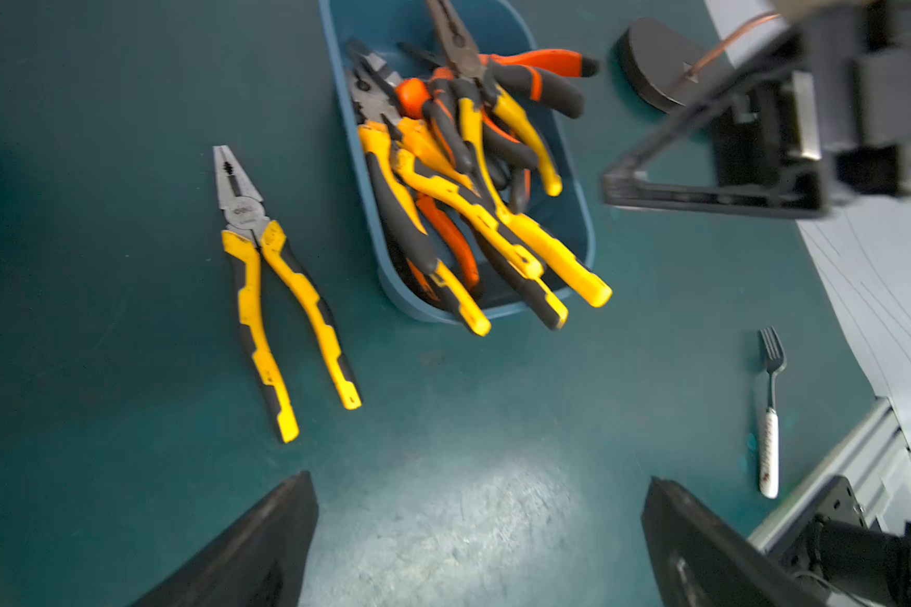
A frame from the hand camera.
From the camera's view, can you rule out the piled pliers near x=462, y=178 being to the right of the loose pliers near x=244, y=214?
no
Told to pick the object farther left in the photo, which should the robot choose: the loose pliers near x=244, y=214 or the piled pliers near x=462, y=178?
the loose pliers
